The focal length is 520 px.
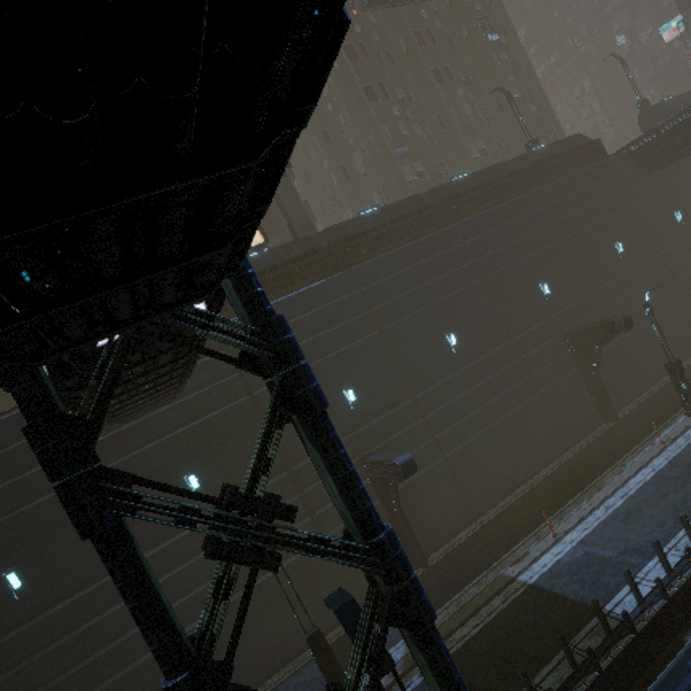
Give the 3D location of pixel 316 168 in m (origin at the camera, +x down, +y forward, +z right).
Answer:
(-13.79, 40.84, -2.05)

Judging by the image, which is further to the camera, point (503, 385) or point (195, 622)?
point (503, 385)

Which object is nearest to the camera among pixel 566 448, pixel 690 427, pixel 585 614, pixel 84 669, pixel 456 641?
pixel 585 614

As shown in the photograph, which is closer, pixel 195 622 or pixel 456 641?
pixel 456 641

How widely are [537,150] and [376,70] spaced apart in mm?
14320

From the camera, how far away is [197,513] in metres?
5.73

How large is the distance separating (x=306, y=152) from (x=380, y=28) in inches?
404

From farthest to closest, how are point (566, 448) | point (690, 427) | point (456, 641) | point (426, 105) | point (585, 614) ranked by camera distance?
1. point (426, 105)
2. point (566, 448)
3. point (690, 427)
4. point (456, 641)
5. point (585, 614)

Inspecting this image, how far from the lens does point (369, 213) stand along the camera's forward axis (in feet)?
76.8

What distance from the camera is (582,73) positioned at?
69726 mm

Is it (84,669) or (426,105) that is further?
(426,105)

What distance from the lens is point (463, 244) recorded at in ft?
77.5

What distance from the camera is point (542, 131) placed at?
1577 inches

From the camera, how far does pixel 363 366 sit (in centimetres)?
2114

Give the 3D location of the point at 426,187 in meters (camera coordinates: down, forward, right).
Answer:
(-10.85, 35.46, 5.70)

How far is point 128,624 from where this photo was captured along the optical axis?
16698 mm

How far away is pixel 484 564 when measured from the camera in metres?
17.7

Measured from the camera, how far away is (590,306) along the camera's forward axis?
25.6 metres

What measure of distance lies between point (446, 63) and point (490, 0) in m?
10.4

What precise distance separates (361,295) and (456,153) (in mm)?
21472

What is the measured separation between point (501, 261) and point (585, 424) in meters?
8.97

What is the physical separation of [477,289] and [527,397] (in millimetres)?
5517

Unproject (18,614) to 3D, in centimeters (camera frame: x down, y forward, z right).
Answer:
(813, 1606, -978)
